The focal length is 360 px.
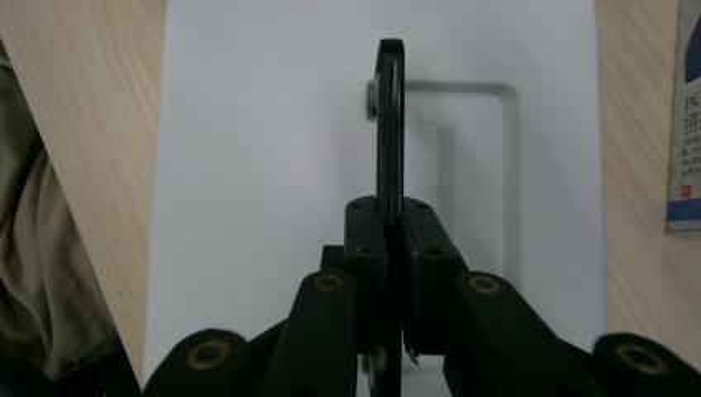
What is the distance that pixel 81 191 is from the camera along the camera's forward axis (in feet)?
0.601

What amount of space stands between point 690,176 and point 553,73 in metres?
0.083

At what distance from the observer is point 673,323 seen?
0.523 feet

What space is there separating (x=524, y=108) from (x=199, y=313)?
14.0cm

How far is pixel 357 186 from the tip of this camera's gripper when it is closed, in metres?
0.023

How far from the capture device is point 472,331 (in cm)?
6.1

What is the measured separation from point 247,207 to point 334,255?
59mm

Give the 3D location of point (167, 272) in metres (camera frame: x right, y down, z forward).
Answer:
(-0.070, 0.028, 0.137)

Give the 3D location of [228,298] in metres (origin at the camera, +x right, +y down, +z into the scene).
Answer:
(-0.045, 0.037, 0.132)

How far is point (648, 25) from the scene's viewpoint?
0.173m

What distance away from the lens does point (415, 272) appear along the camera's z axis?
2.91 inches

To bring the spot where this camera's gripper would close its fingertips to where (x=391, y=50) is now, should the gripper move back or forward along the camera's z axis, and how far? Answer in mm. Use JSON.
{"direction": "back", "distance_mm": 25}

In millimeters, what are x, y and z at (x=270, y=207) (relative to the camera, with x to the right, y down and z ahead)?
(-30, 4, 134)

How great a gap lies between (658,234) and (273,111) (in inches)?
7.09

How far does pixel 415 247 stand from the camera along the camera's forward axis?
0.078 m

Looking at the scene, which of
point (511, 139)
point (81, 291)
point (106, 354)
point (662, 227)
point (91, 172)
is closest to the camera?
point (511, 139)

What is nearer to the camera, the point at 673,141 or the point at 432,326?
the point at 432,326

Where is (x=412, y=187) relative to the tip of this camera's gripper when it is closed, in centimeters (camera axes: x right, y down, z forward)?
(1.4, -1.0, 2.1)

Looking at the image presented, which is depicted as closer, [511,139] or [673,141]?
[511,139]

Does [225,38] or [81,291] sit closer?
[225,38]

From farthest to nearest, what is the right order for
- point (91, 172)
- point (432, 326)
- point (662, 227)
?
1. point (91, 172)
2. point (662, 227)
3. point (432, 326)

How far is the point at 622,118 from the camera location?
0.557 ft

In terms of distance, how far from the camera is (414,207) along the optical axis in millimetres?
97

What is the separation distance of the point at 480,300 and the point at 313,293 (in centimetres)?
3.1

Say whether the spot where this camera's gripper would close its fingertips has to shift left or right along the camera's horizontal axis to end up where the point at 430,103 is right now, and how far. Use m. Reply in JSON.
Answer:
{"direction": "right", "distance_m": 0.021}

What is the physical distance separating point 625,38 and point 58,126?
291mm

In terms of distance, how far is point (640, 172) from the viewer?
0.167 metres
